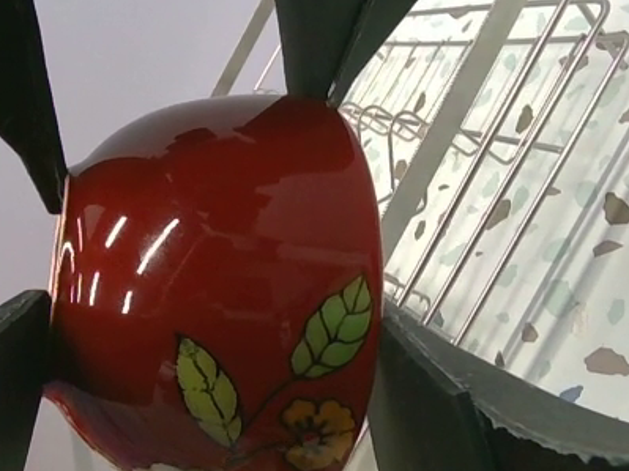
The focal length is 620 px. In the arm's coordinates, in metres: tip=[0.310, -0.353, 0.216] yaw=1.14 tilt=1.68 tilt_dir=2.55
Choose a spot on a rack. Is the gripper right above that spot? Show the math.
Rack: at (468, 63)
Where the gripper would land: (204, 307)
Offset right in the picture ≈ 0.062 m
Offset up in the picture ≈ 0.131 m
Picture right, in the arm's axes = (cos(yaw), sin(yaw)) = (cos(1.14), sin(1.14)) = (0.418, 0.909)
Picture up, in the arm's axes = (-sin(yaw), cos(yaw)) = (-0.909, 0.418)
Move = offset right * picture right + offset up * picture up = 0.062 * (0.418, 0.909) + 0.131 * (-0.909, 0.418) = (-0.093, 0.111) m
Target = tip + move = (0.310, -0.353) + (-0.093, 0.111) = (0.217, -0.242) m
Distance to move = sqrt((-0.093)^2 + 0.111^2) = 0.145 m
Lined up (within 0.02 m)? 0.145 >= 0.02, so no
